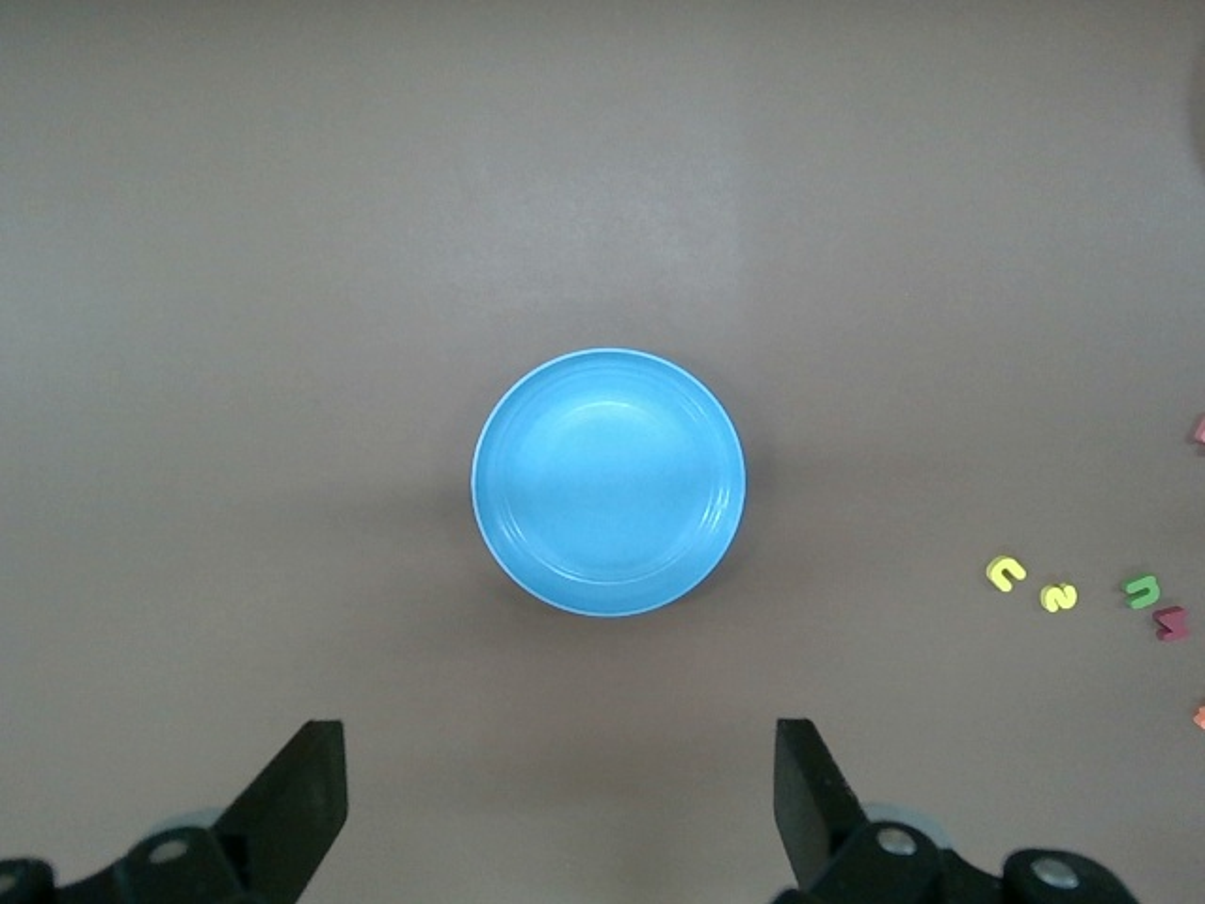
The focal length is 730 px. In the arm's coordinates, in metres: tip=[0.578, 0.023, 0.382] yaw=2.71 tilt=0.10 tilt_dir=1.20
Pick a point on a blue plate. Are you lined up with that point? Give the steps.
Blue plate: pixel (609, 462)
Spot straight below the gripper: (591, 447)
Gap right in the picture ≈ 0.013 m
Gap up in the picture ≈ -0.012 m
Picture right, in the arm's axes = (cos(yaw), sin(yaw)) = (cos(2.71), sin(2.71)) = (-0.908, 0.418)
Picture up, in the arm's axes = (-sin(yaw), cos(yaw)) = (-0.418, -0.908)
Move = gap right × picture right + gap up × picture up = 0.013 × (-0.908, 0.418) + (-0.012) × (-0.418, -0.908) = (-0.007, 0.016) m
Target = tip + move = (0.578, 0.023) + (-0.007, 0.016) = (0.571, 0.039) m
Distance to move = √((-0.007)² + 0.016²) = 0.017 m
Lined up (within 0.02 m)? 0.017 < 0.02, so yes
